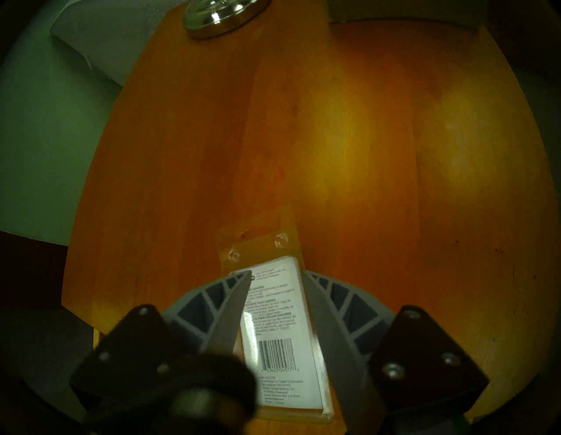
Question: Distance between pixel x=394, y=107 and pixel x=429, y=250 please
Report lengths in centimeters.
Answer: About 12.6cm.

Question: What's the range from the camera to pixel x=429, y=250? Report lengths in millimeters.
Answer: I'd estimate 142mm.

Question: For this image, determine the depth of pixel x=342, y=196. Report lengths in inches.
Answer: 6.7in, roughly.

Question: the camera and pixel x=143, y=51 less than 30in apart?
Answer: Yes

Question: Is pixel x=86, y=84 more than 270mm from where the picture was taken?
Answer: Yes

